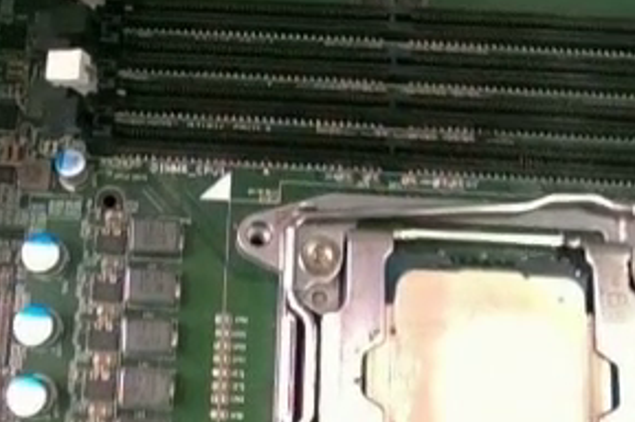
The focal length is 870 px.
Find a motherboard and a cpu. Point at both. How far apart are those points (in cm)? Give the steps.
Motherboard: pixel (5, 249), depth ≈ 18.8 cm
Cpu: pixel (491, 376), depth ≈ 17.3 cm
Offset in the image plane ≈ 10.3 cm
Depth offset = 18.8 − 17.3 = 1.5 cm
Straight-line distance = √(offset in the image plane² + depth offset²) = √(10.3² + 1.5²) = 10.4 cm
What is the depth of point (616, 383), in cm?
17.4
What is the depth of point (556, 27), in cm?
19.5
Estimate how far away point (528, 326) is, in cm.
17.5
